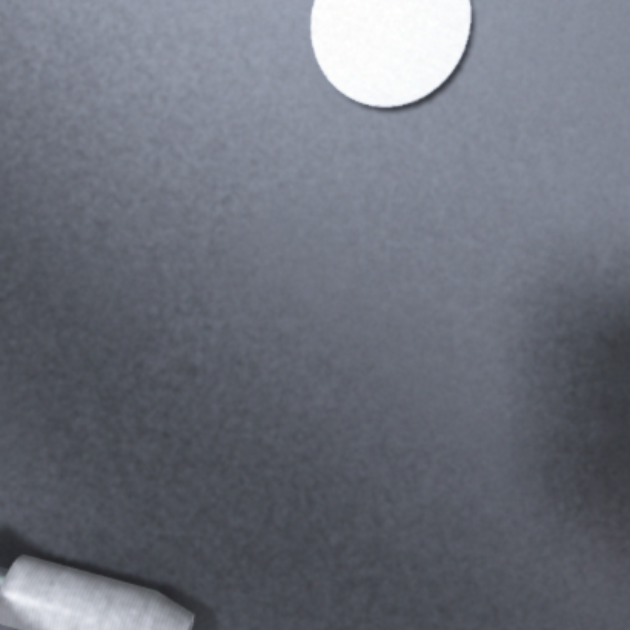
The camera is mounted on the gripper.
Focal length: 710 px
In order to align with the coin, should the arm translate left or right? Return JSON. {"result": "right"}
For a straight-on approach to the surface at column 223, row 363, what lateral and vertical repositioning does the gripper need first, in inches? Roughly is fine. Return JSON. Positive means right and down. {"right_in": 0, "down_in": -1}
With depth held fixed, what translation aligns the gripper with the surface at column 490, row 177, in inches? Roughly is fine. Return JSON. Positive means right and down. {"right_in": 1, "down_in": -2}
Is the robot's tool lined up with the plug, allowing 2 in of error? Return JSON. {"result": true}
